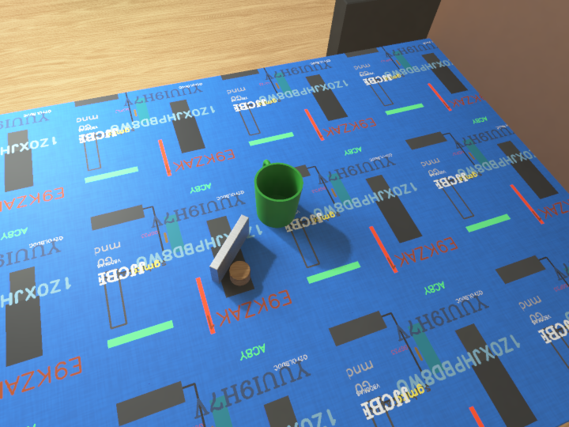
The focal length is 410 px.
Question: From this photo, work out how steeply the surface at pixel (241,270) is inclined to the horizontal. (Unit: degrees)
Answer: Approximately 0 degrees

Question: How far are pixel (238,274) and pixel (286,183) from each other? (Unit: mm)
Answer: Approximately 203 millimetres

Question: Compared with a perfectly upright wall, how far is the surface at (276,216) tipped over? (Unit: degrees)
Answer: Approximately 3 degrees

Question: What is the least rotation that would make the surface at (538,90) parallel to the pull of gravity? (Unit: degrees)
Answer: Approximately 0 degrees

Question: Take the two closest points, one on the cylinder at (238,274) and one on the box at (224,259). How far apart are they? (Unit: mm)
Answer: Approximately 8 millimetres

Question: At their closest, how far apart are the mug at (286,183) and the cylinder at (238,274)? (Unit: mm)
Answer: Approximately 97 millimetres

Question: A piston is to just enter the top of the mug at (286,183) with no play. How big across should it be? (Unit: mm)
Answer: Approximately 80 millimetres

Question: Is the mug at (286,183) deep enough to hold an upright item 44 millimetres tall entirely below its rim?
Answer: Yep

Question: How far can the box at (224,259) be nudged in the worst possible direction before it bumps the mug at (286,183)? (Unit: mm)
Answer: Approximately 32 millimetres

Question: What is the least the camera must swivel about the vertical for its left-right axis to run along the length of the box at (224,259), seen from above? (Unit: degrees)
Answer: Approximately 66 degrees

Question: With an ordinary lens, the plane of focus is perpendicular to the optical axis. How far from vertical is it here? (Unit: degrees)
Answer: Approximately 56 degrees

